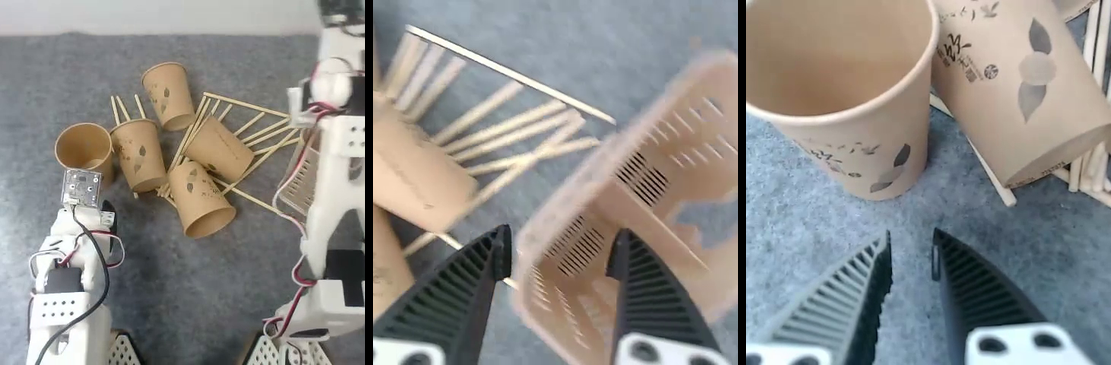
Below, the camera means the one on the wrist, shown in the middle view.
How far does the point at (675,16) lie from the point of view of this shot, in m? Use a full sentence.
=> The photo places the point at (675,16) at a depth of 0.335 metres.
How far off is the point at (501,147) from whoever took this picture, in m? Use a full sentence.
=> Along the camera's viewing axis, the point at (501,147) is 0.305 metres out.
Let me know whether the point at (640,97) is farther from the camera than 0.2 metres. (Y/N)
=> Y
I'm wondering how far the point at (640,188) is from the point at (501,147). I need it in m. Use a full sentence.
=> The Euclidean distance from the point at (501,147) to the point at (640,188) measures 0.126 metres.
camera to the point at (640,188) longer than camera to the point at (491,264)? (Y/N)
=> Y
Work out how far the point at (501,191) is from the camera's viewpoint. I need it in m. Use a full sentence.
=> Along the camera's viewing axis, the point at (501,191) is 0.301 metres out.
